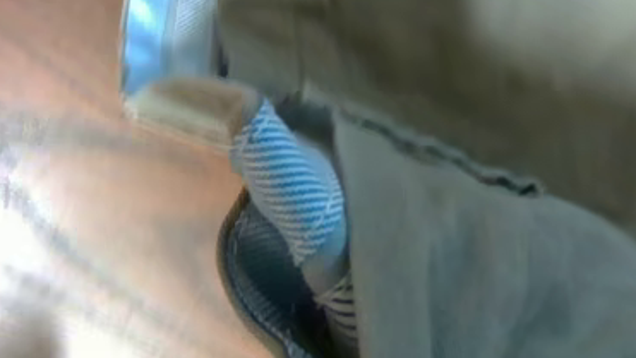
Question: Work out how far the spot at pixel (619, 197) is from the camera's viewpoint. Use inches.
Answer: 14.1 inches

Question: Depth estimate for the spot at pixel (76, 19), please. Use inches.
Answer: 9.7 inches

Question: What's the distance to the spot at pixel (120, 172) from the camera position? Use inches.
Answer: 10.3 inches

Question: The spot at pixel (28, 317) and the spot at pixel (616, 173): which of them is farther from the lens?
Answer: the spot at pixel (616, 173)

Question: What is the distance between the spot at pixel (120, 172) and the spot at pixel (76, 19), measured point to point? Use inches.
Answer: 2.6 inches

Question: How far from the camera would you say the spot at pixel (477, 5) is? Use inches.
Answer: 11.8 inches

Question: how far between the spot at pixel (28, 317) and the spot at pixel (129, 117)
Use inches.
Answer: 3.9 inches

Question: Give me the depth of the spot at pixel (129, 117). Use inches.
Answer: 10.2 inches

